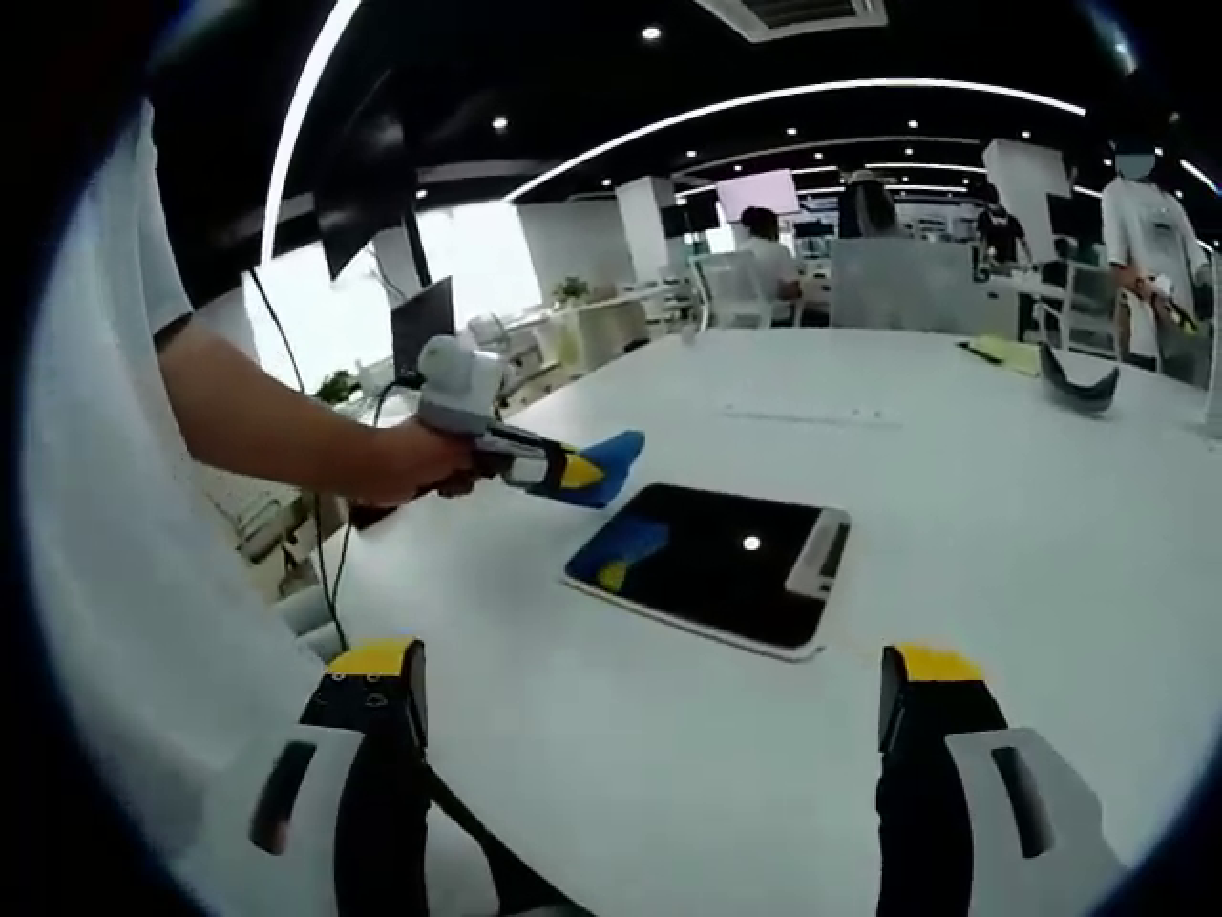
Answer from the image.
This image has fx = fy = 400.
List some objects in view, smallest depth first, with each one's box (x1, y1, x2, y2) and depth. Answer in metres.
- black tablet: [565, 483, 850, 661]; 0.299 m
- black computer monitor: [391, 277, 454, 380]; 0.796 m
- green potted plant: [315, 369, 359, 407]; 2.129 m
- white office chair: [691, 252, 773, 331]; 2.148 m
- black computer monitor: [661, 193, 720, 239]; 3.297 m
- white office chair: [468, 313, 512, 355]; 3.762 m
- green potted plant: [554, 277, 590, 309]; 4.135 m
- black computer monitor: [794, 220, 836, 239]; 4.911 m

